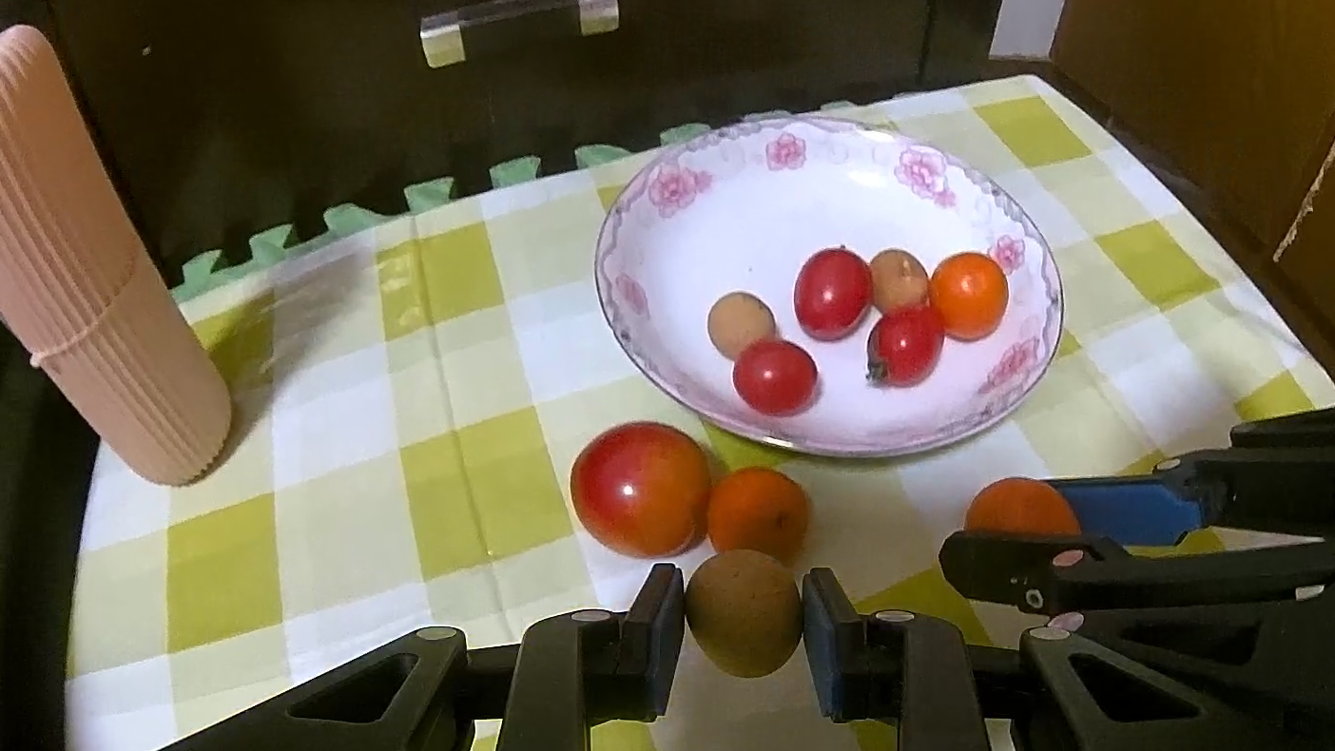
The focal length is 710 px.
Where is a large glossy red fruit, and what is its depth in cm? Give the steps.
Position in the image: (641, 484)
Opposite edges: (569, 479), (707, 498)
Span in the image = sqrt((707 - 569)^2 + (498 - 479)^2) = 139 px
Physical span ≈ 4.2 cm
Depth = focal length * physical span / span in the image = 710 * 4.2 / 139 = 21.5 cm
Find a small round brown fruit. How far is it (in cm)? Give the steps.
Position in the image: (741, 321)
Opposite edges: (710, 339), (765, 305)
Span in the image = sqrt((765 - 710)^2 + (339 - 305)^2) = 65 px
Physical span ≈ 2.3 cm
Depth = focal length * physical span / span in the image = 710 * 2.3 / 65 = 25.1 cm
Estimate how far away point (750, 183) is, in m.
0.316
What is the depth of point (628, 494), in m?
0.206
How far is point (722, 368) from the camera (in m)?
0.262
